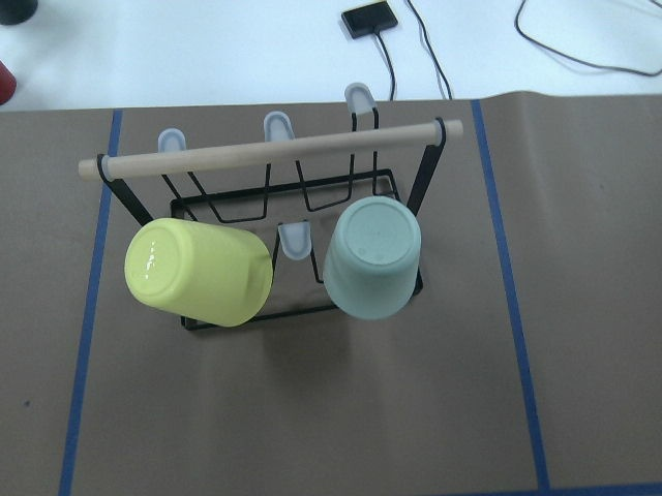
Work out how long the cup located at [205, 273] is. Report lengths in cm.
Answer:
10.3 cm
Does the width of the cup located at [205, 273] exceed 10 cm?
Answer:
nope
Find the depth of the cup located at [205, 273]. Report lengths in cm.
Answer:
30.7 cm
